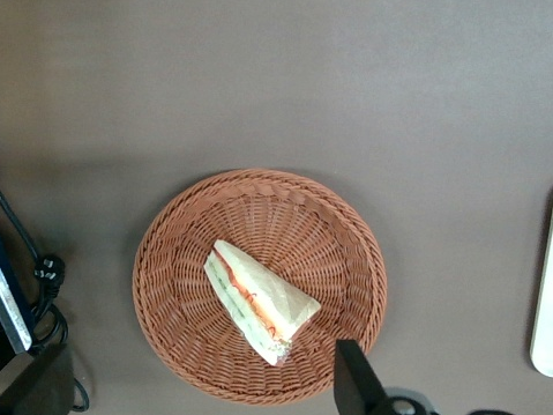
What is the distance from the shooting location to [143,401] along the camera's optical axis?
618 mm

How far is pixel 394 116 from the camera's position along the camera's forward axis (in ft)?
1.710

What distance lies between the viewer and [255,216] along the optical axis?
0.537 metres

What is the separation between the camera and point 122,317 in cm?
58.8

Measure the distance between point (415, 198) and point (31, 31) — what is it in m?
0.492

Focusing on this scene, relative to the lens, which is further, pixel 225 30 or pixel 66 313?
pixel 66 313

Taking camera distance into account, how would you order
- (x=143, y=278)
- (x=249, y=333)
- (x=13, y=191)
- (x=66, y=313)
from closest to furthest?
(x=249, y=333) < (x=143, y=278) < (x=13, y=191) < (x=66, y=313)

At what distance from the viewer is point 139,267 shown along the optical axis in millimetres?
510

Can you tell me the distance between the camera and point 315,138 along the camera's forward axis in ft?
1.734

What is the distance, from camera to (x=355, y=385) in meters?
0.121

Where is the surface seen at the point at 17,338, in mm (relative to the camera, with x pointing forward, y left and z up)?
(504, 297, -150)

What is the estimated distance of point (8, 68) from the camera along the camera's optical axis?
514 mm

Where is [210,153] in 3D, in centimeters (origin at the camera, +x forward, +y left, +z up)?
(53.4, 7.9, 6.5)

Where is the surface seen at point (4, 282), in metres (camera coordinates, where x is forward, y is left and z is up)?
(0.491, 0.306, -0.084)

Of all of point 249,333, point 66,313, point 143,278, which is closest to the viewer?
point 249,333

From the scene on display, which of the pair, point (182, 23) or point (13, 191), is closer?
point (182, 23)

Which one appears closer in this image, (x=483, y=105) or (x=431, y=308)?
(x=483, y=105)

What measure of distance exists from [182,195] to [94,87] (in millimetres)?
174

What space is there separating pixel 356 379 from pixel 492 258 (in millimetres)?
503

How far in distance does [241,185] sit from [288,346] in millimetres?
174

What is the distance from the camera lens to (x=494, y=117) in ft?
1.706

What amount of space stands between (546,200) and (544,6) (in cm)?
21.9

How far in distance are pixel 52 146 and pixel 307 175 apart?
31.3cm
